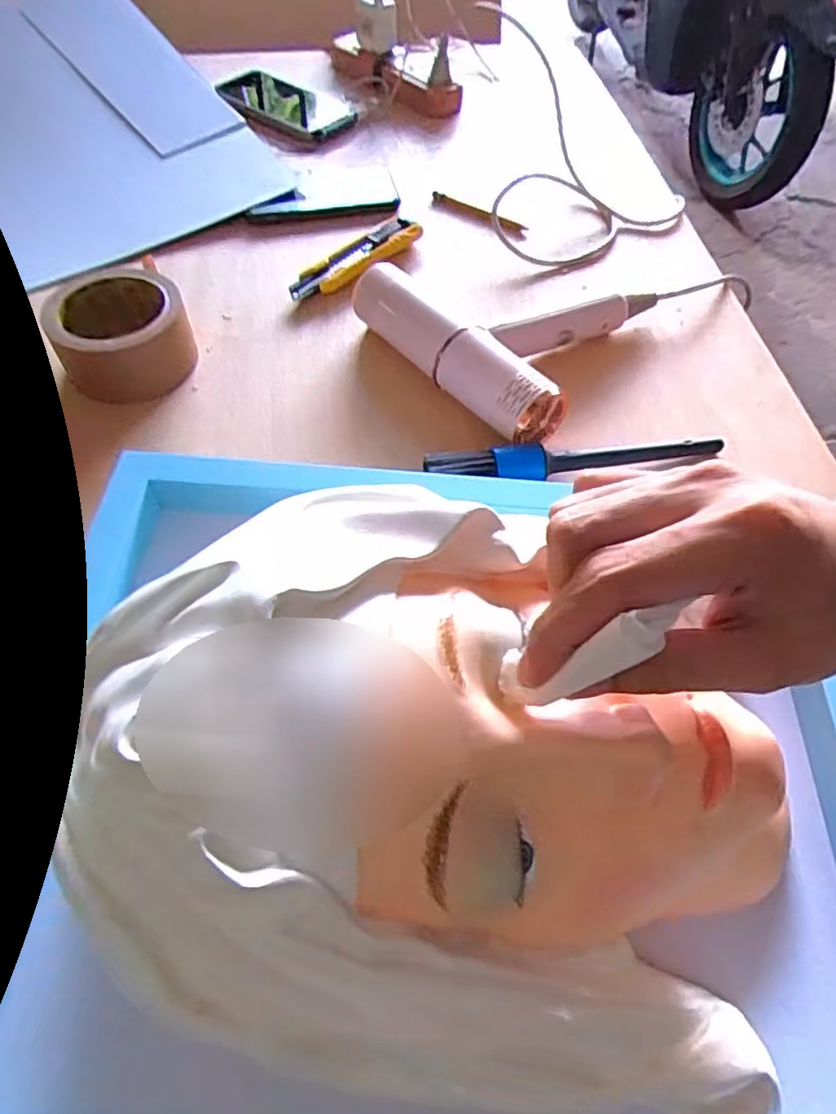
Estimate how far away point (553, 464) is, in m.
0.43
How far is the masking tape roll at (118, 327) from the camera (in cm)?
48.8
